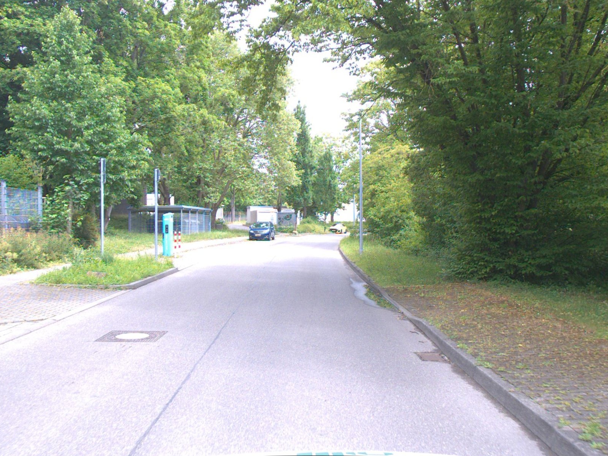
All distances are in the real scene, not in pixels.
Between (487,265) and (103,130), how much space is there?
1461 cm

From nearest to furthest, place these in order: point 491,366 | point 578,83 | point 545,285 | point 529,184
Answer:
point 491,366 < point 578,83 < point 545,285 < point 529,184

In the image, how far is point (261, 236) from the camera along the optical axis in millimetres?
49405

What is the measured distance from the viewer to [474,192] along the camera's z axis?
45.2 ft

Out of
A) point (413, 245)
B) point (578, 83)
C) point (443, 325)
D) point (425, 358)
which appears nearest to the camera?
point (425, 358)

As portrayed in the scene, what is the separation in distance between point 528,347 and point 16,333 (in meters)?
6.51

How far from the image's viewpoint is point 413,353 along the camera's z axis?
24.7 ft

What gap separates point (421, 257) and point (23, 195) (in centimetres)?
1383

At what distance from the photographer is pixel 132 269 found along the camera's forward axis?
52.0 feet

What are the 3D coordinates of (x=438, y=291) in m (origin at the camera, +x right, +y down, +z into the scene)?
(2.88, 1.30, 13.12)

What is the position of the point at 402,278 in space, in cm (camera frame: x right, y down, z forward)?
(249, 121, 1542)

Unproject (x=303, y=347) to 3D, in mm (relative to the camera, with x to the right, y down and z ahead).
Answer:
(-10, 1442, 7774)

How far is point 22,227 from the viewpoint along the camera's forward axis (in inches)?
771

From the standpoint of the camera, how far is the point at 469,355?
6.88m

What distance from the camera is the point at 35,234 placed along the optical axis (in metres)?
18.2

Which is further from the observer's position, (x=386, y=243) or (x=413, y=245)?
(x=386, y=243)

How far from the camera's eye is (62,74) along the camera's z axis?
21.9m

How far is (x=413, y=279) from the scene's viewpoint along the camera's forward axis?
1563 cm

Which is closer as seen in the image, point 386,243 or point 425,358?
point 425,358

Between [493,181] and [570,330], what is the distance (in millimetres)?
5880

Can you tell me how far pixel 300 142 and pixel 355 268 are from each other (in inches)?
1936

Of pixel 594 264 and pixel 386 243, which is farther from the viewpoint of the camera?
pixel 386 243

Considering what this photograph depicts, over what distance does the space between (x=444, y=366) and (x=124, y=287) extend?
8692mm
